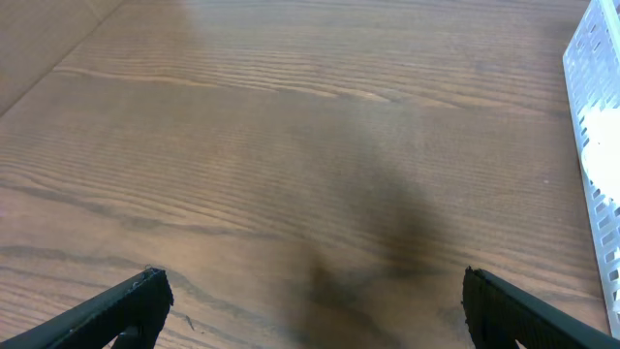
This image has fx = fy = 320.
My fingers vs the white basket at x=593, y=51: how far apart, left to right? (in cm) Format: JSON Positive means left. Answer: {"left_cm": -25.5}
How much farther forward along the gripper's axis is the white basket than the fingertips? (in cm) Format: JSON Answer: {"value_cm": 23.3}
